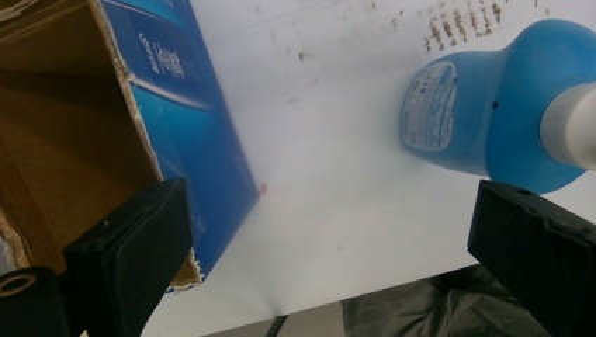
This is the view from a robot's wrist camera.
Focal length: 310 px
**Question:** Has the spot at pixel (68, 48) got more than 30 centimeters of space between it and the camera?
**Answer:** no

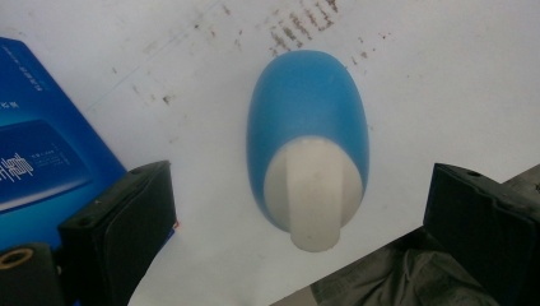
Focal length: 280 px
**Question:** Has the blue bottle at (306, 121) got more than 20 centimeters of space between it and the camera?
**Answer:** no

